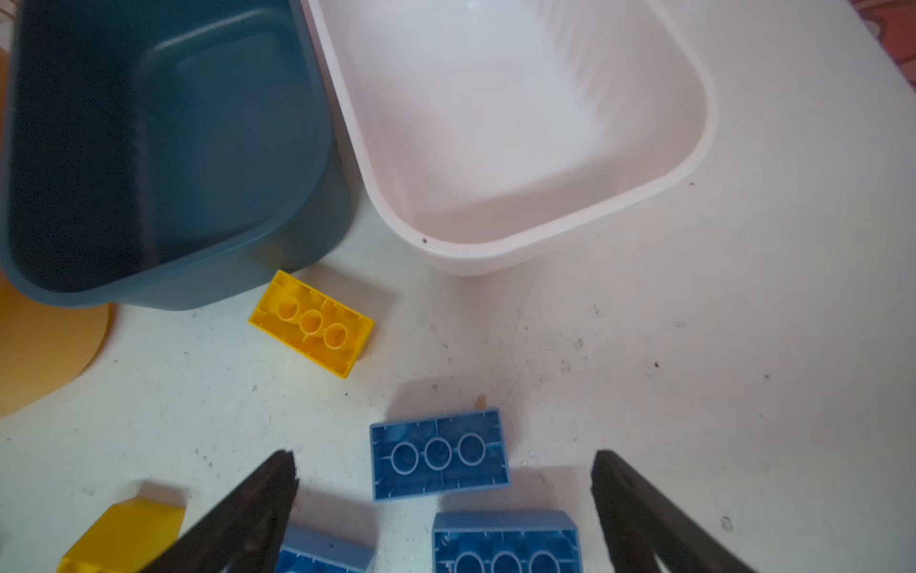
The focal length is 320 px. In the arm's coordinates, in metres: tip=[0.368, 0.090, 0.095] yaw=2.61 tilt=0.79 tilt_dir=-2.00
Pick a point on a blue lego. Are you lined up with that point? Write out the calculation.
Blue lego: at (440, 454)
Going straight down, the gripper lands at: (449, 440)
Gap right in the picture ≈ -0.005 m
Gap up in the picture ≈ -0.006 m
Picture right, in the arm's axes = (cos(yaw), sin(yaw)) = (cos(2.61), sin(2.61)) = (-0.862, 0.507)
Picture up, in the arm's axes = (-sin(yaw), cos(yaw)) = (-0.507, -0.862)
Move = gap right · picture right + gap up · picture up = -0.005 · (-0.862, 0.507) + (-0.006) · (-0.507, -0.862) = (0.007, 0.003) m
Target = tip + move = (0.368, 0.090) + (0.007, 0.003) = (0.375, 0.093) m
Length of the move = √(0.007² + 0.003²) = 0.008 m
Lined up (within 0.02 m)? 0.008 < 0.02, so yes
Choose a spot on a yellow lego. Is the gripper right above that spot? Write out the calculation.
Yellow lego: at (322, 329)
Going straight down, the gripper lands at: (449, 440)
Gap right in the picture ≈ -0.068 m
Gap up in the picture ≈ 0.052 m
Picture right, in the arm's axes = (cos(yaw), sin(yaw)) = (cos(2.61), sin(2.61)) = (-0.862, 0.507)
Picture up, in the arm's axes = (-sin(yaw), cos(yaw)) = (-0.507, -0.862)
Move = gap right · picture right + gap up · picture up = -0.068 · (-0.862, 0.507) + 0.052 · (-0.507, -0.862) = (0.032, -0.079) m
Target = tip + move = (0.368, 0.090) + (0.032, -0.079) = (0.400, 0.011) m
Length of the move = √(0.032² + (-0.079)²) = 0.085 m
Lined up (within 0.02 m)? 0.085 ≥ 0.02, so no
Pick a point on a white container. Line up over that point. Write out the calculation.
White container: at (526, 114)
Going straight down, the gripper lands at: (449, 440)
Gap right in the picture ≈ 0.054 m
Gap up in the picture ≈ 0.192 m
Picture right, in the arm's axes = (cos(yaw), sin(yaw)) = (cos(2.61), sin(2.61)) = (-0.862, 0.507)
Picture up, in the arm's axes = (-sin(yaw), cos(yaw)) = (-0.507, -0.862)
Move = gap right · picture right + gap up · picture up = 0.054 · (-0.862, 0.507) + 0.192 · (-0.507, -0.862) = (-0.144, -0.138) m
Target = tip + move = (0.368, 0.090) + (-0.144, -0.138) = (0.224, -0.048) m
Length of the move = √((-0.144)² + (-0.138)²) = 0.199 m
Lined up before the move (within 0.02 m)? 0.199 ≥ 0.02, so no
